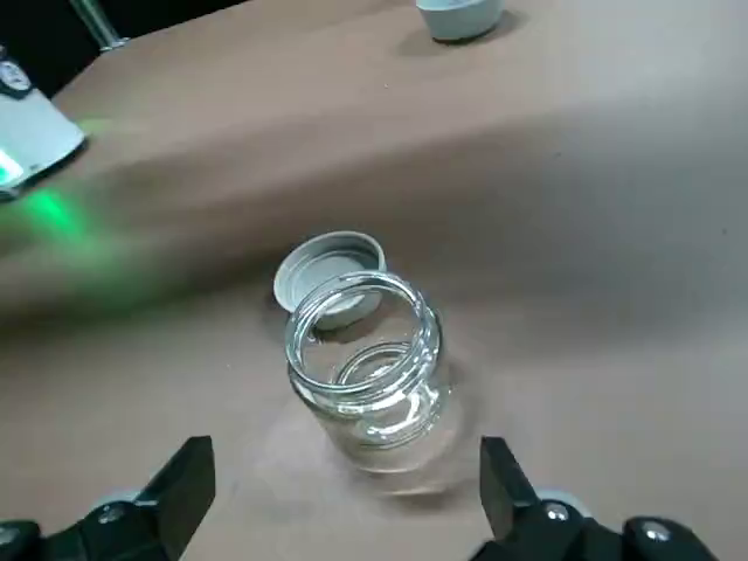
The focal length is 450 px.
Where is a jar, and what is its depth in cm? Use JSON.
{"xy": [354, 397], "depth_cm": 22.3}
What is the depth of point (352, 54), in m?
0.692
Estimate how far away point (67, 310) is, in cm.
42.6
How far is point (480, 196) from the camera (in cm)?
38.1
